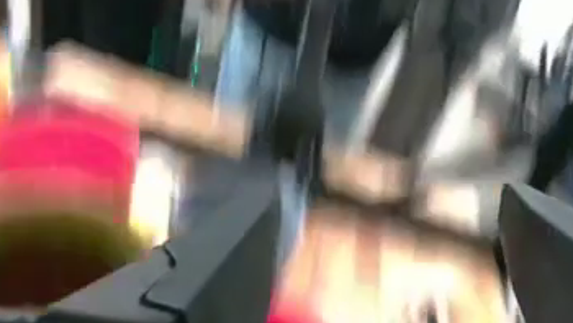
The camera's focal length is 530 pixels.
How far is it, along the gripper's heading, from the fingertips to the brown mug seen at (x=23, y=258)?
13.1 centimeters.
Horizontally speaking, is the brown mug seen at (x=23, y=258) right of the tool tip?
No.
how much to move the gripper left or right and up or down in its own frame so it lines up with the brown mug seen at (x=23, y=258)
Left: 17.9 centimeters and down: 10.5 centimeters.
